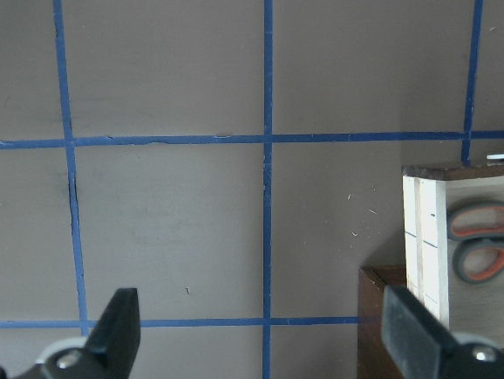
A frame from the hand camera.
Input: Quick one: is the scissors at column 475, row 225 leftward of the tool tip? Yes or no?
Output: no
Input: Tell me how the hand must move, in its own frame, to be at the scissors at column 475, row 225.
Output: right 0.212 m, then down 0.039 m, then forward 0.224 m
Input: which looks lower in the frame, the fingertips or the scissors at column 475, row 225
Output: the fingertips
